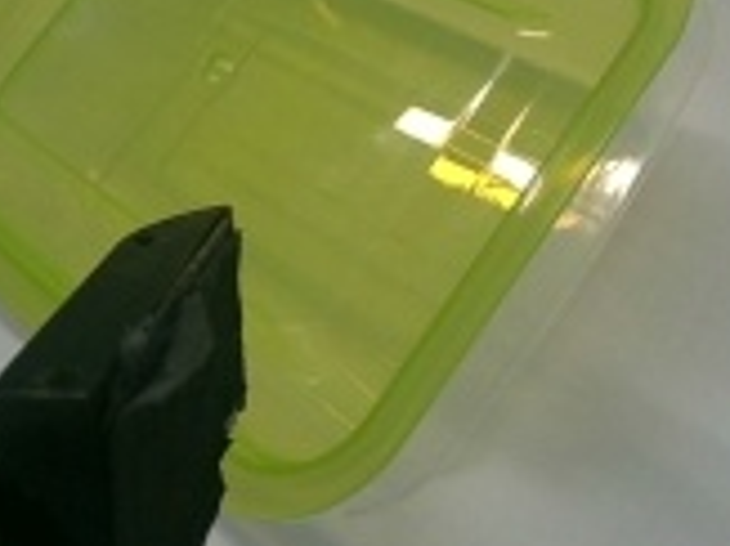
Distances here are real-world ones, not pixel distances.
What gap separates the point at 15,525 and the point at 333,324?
12.8cm

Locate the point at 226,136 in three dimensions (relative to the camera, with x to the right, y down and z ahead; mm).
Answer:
(-32, -33, 234)

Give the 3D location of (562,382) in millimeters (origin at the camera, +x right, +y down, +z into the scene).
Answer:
(36, 20, 177)

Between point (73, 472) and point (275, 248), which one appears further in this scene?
point (275, 248)

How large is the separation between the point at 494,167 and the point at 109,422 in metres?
0.137

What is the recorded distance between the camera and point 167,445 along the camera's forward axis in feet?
0.275

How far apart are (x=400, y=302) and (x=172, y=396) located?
0.116m

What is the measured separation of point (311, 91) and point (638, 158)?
0.081 metres

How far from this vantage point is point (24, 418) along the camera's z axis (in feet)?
0.241

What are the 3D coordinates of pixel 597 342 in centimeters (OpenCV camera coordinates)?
(4.3, 1.3, 17.7)

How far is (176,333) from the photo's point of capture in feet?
0.290

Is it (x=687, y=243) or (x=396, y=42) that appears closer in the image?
(x=687, y=243)

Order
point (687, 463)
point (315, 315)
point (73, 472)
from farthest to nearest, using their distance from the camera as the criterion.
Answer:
point (315, 315), point (687, 463), point (73, 472)

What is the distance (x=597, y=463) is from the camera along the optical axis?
0.555 feet

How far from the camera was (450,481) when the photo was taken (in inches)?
7.07

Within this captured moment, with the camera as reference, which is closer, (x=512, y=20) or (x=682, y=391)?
(x=682, y=391)

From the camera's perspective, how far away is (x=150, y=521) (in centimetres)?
8.1

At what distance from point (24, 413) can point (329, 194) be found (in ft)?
0.476

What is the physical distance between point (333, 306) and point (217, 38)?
0.279 feet

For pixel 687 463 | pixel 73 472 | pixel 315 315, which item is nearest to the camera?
pixel 73 472

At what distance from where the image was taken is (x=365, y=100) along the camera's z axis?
0.220 metres

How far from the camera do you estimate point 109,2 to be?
0.271 metres

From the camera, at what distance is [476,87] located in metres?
0.208
